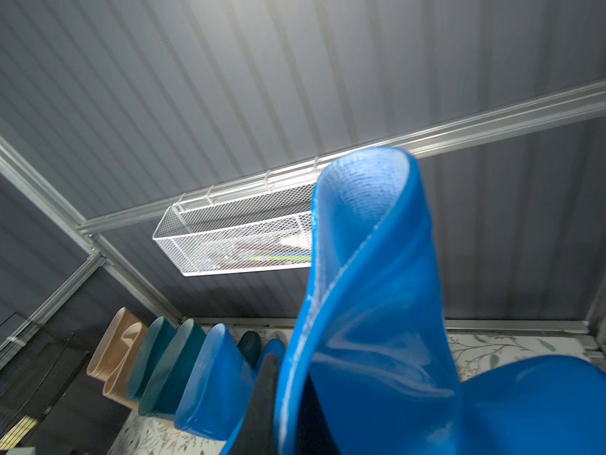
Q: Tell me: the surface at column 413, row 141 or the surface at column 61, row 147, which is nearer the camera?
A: the surface at column 413, row 141
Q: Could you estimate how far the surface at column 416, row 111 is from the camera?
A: 0.363 m
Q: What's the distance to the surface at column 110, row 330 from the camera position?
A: 0.635 m
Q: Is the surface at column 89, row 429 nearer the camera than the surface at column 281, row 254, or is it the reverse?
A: the surface at column 281, row 254
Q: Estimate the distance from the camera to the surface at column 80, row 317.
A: 0.715 m
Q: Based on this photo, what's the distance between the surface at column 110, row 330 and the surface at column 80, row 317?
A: 0.177 m
